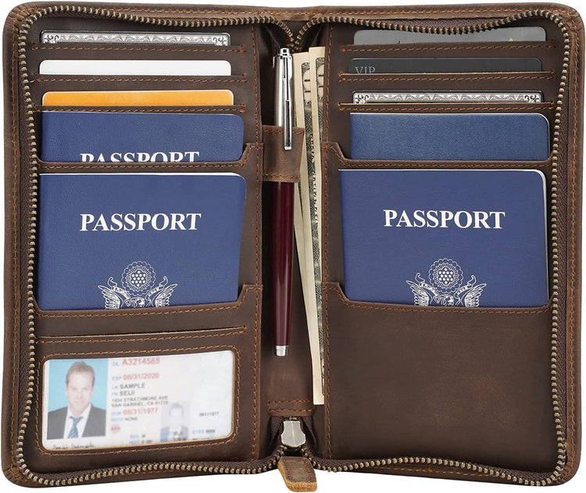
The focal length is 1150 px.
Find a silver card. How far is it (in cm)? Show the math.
Pixel: (446, 97)
Edges: (352, 97), (541, 97)
Apparent size = 541 - 352 = 189 px
Physical size ≈ 8.4 cm
Depth = focal length * physical size / apparent size = 1150 * 8.4 / 189 = 51.1 cm
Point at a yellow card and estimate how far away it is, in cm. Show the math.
Pixel: (138, 98)
Edges: (43, 98), (232, 97)
Apparent size = sqrt((232 - 43)^2 + (98 - 97)^2) = 189 px
Physical size ≈ 8.3 cm
Depth = focal length * physical size / apparent size = 1150 * 8.3 / 189 = 50.5 cm
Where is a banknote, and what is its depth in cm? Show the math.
Pixel: (315, 199)
Edges: (315, 49), (318, 402)
Apparent size = sqrt((318 - 315)^2 + (402 - 49)^2) = 353 px
Physical size ≈ 16.1 cm
Depth = focal length * physical size / apparent size = 1150 * 16.1 / 353 = 52.5 cm
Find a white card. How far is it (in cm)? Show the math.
Pixel: (137, 399)
Edges: (42, 410), (233, 391)
Apparent size = sqrt((233 - 42)^2 + (410 - 391)^2) = 192 px
Physical size ≈ 8.4 cm
Depth = focal length * physical size / apparent size = 1150 * 8.4 / 192 = 50.3 cm
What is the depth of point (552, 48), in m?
0.51
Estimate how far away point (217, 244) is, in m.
0.50
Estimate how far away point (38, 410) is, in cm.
49.8
